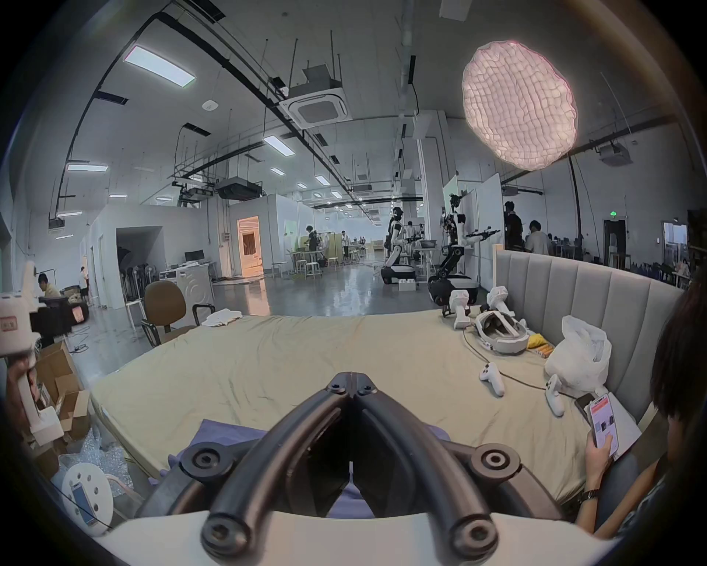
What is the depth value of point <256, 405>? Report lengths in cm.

Somewhere near 51.0 cm.

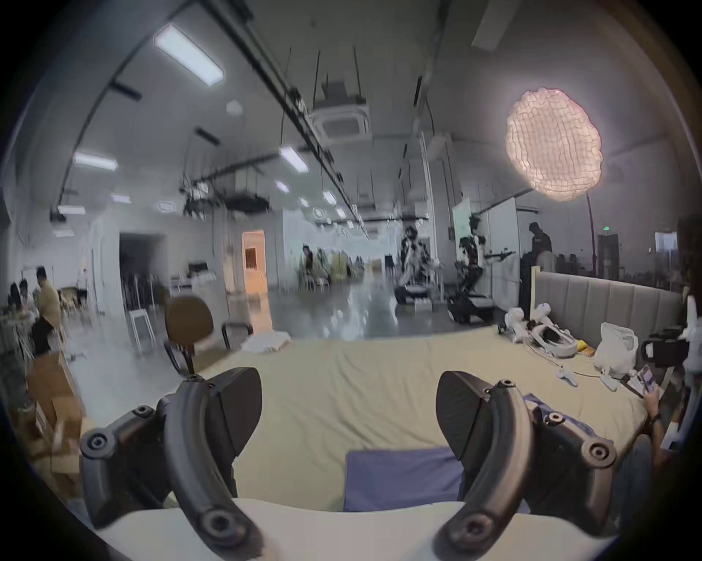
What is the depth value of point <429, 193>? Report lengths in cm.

Somewhere near 574.6 cm.

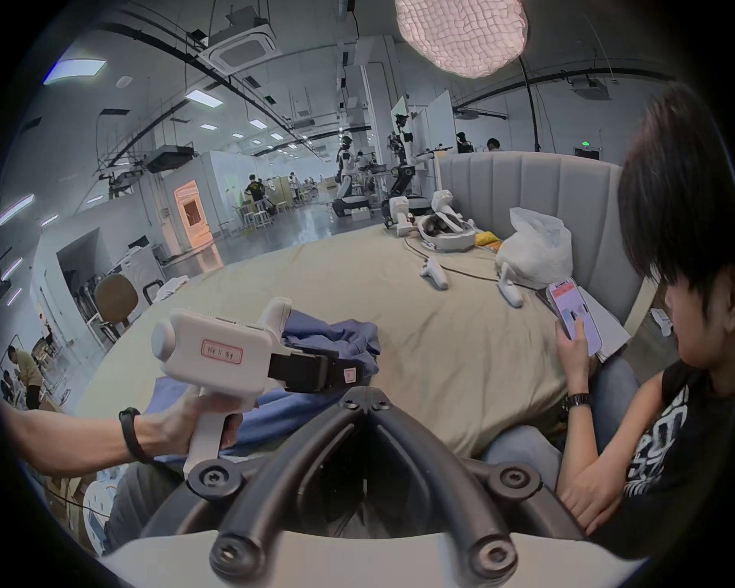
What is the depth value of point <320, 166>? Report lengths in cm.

Somewhere near 633.0 cm.

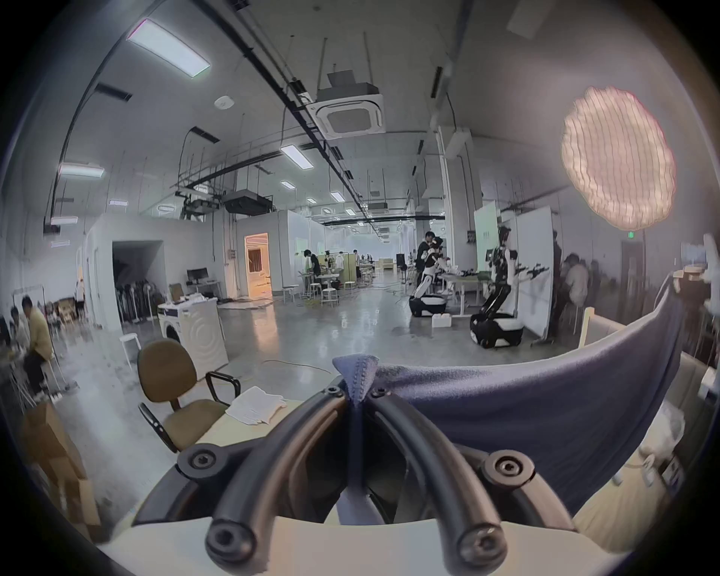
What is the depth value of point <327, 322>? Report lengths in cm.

Somewhere near 402.9 cm.

